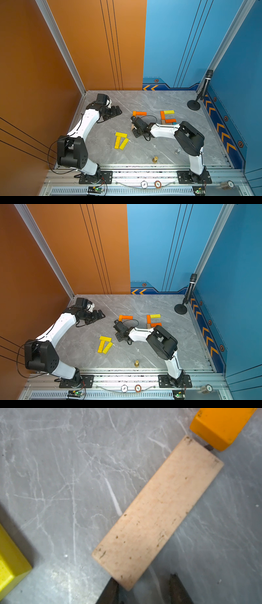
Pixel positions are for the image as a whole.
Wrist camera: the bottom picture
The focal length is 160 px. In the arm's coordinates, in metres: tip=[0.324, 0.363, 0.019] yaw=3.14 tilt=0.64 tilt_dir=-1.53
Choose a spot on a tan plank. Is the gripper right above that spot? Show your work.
Tan plank: pixel (158, 514)
Going straight down, the gripper lands at: (146, 581)
Error right in the picture ≈ 0.007 m
Error up in the picture ≈ 0.040 m
Picture right, in the arm's axes = (cos(yaw), sin(yaw)) = (cos(3.14), sin(3.14)) = (-1.000, 0.002)
Picture up, in the arm's axes = (-sin(yaw), cos(yaw)) = (-0.002, -1.000)
Move = error right × picture right + error up × picture up = 0.007 × (-1.000, 0.002) + 0.040 × (-0.002, -1.000) = (-0.007, -0.040) m
Target = tip + move = (0.324, 0.363) + (-0.007, -0.040) = (0.317, 0.323) m
Length of the move = √((-0.007)² + (-0.040)²) = 0.041 m
Lined up (within 0.02 m)? 0.041 ≥ 0.02, so no
